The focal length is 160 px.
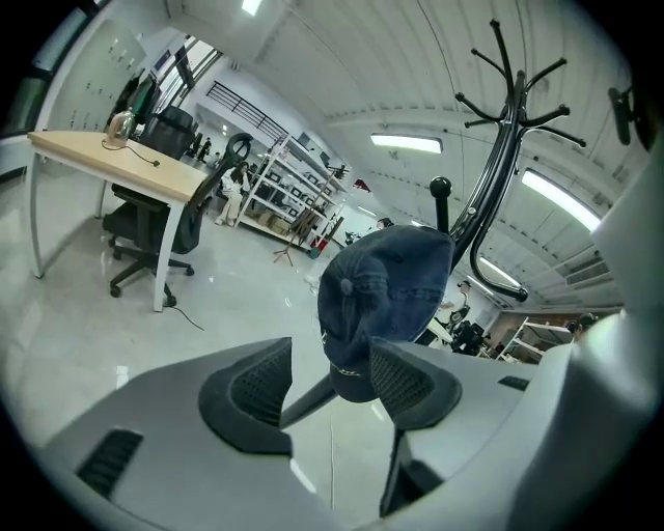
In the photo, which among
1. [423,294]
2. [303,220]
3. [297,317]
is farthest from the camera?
[303,220]

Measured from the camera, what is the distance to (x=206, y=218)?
2068 mm

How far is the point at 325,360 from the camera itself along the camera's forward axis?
1.201 metres

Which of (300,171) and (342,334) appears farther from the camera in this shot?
(300,171)

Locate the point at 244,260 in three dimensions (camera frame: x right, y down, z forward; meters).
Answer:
(-1.078, -0.034, 1.790)

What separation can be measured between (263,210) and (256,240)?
27.34 inches

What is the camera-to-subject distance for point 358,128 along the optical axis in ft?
7.716

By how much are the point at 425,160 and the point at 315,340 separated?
3.100 m

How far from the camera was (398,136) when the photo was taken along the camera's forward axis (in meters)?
1.637

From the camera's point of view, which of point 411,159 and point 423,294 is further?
point 411,159

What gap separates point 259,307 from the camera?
1297 mm

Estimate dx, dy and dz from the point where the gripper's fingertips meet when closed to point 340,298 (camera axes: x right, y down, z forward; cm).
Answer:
(0.1, -1.9, 4.5)

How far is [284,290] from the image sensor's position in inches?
70.42

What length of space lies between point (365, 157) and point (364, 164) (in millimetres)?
433

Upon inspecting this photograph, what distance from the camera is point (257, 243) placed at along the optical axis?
98.48 inches

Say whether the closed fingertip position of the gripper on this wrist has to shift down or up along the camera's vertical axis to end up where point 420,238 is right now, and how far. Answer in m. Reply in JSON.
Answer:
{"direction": "up", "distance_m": 0.078}

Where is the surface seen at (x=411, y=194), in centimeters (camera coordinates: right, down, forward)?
(197.6, -172.1, 347.1)

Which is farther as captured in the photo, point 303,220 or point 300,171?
point 300,171

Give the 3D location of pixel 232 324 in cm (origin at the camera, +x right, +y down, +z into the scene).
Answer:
(-69.8, 42.9, 96.3)

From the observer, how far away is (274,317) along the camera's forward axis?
130.0cm

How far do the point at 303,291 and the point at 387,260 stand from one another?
198.2 cm

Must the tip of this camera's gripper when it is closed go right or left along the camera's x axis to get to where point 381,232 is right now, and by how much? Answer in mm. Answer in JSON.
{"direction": "right", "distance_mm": 42}

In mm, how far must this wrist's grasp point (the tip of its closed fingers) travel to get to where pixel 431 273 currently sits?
103

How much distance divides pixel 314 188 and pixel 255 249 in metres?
1.740

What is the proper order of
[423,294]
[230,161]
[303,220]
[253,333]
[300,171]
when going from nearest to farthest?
[423,294]
[230,161]
[253,333]
[303,220]
[300,171]

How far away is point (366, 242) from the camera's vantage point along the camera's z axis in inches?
6.03

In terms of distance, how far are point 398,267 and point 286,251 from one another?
2479 millimetres
